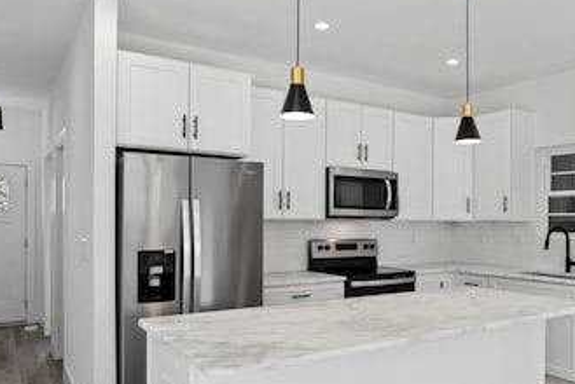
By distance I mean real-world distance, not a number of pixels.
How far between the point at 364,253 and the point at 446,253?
1.15m

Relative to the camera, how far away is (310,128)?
4.69 m

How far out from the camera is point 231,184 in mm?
3691

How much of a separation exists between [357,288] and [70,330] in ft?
7.22

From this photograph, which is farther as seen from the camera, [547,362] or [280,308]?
[547,362]

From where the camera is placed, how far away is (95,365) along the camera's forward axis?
3.40 m

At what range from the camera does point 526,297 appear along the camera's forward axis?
9.69ft

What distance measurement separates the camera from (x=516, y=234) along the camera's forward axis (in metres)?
5.06

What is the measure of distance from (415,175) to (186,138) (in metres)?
2.30

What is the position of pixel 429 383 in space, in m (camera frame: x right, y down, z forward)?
(0.68, 0.92, 2.51)

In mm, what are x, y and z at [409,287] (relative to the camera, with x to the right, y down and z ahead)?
(1072, 831, 4667)

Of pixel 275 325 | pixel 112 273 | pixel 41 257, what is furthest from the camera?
pixel 41 257

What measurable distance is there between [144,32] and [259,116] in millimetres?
983

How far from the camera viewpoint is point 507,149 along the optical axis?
4.87 metres

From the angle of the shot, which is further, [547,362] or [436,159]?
[436,159]

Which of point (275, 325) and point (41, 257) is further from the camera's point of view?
point (41, 257)

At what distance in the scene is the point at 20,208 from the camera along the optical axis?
7.21 metres

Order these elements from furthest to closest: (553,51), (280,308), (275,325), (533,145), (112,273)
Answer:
(533,145)
(553,51)
(112,273)
(280,308)
(275,325)

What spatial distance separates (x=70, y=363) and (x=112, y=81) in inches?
86.4

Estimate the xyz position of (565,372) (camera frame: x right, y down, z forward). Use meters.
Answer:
(2.13, 1.38, 3.89)

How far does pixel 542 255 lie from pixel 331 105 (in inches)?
92.5

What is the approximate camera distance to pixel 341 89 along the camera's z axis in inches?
209

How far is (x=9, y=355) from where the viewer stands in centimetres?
572
